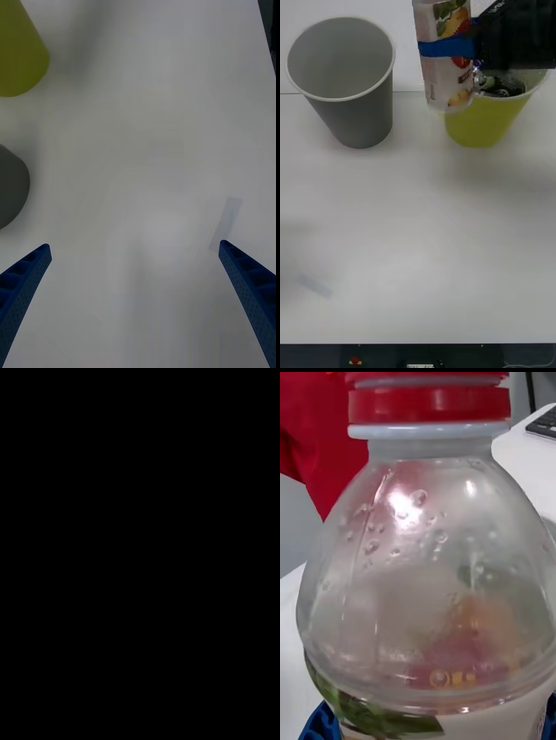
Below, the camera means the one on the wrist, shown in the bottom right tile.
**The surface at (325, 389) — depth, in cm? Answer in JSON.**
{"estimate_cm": 76.7}

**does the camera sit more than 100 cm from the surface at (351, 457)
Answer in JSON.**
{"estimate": false}

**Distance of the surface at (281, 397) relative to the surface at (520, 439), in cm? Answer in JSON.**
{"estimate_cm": 62.4}

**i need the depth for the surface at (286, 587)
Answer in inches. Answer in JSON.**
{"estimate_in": 33.6}

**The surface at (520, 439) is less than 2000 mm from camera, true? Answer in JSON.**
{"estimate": true}

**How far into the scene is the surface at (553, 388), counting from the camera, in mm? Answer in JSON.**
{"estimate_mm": 2152}

